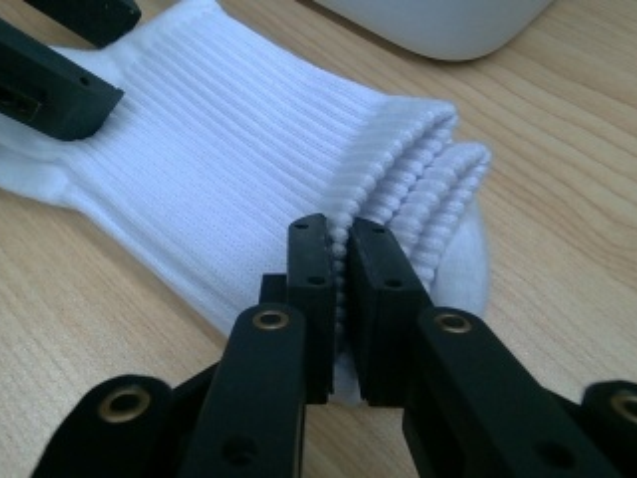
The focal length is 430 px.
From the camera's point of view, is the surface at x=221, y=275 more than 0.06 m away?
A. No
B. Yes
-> B
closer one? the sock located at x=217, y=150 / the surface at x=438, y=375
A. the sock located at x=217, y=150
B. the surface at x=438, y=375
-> B
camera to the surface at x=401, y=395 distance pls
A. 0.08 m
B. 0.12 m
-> A
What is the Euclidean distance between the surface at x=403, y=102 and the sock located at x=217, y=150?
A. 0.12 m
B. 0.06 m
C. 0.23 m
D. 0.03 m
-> B
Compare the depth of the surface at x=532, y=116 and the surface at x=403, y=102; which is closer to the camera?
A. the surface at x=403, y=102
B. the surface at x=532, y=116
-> A
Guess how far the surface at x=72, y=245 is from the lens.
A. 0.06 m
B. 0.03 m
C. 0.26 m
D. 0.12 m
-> D
